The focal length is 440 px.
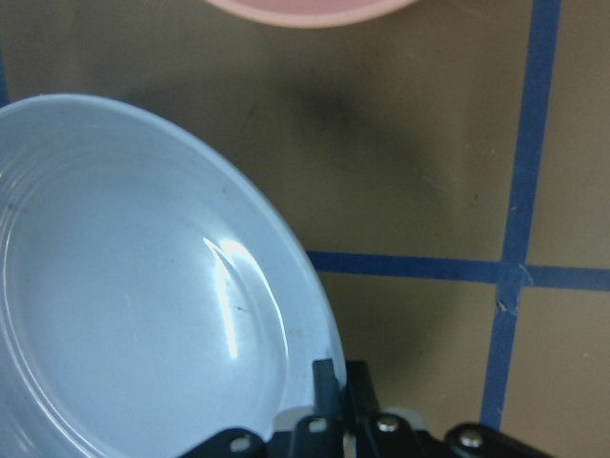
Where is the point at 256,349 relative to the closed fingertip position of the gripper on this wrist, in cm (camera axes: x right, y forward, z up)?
(-3.6, 4.5, 0.3)

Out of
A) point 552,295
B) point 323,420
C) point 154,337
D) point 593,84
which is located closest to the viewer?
point 323,420

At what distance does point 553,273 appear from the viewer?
0.187m

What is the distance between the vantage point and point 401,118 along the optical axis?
0.180m

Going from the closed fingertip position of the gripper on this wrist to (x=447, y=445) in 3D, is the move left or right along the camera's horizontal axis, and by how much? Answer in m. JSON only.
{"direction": "right", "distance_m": 0.023}

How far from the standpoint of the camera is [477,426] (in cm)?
10.9

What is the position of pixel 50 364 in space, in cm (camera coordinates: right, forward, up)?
(-13.0, 22.0, -6.9)

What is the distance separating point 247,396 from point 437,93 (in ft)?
0.522

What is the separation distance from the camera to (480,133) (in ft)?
0.580

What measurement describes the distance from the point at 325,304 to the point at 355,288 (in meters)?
0.036

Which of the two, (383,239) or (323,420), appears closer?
(323,420)

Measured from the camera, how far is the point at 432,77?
0.572 ft

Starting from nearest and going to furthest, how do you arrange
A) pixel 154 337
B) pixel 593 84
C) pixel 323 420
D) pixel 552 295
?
pixel 323 420 → pixel 593 84 → pixel 552 295 → pixel 154 337

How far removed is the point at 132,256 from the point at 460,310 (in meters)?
0.153

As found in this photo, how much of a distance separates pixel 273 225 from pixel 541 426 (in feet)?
0.519

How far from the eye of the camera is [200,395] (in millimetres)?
213

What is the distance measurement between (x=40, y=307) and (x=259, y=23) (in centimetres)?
17.1

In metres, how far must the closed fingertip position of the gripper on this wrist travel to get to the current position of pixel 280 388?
0.052

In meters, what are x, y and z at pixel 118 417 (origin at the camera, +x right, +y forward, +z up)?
(-0.096, 0.220, -0.096)

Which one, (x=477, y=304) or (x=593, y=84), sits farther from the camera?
(x=477, y=304)

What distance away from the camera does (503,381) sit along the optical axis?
0.204 meters

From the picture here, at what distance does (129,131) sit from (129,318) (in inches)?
3.61

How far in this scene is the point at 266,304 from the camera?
0.198 meters

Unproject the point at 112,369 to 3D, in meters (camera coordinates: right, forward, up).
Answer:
(-0.098, 0.218, -0.071)

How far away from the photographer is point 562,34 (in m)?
0.162

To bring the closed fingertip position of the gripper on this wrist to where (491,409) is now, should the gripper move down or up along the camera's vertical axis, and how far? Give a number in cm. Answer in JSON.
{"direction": "down", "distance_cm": 2.7}

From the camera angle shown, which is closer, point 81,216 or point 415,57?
point 415,57
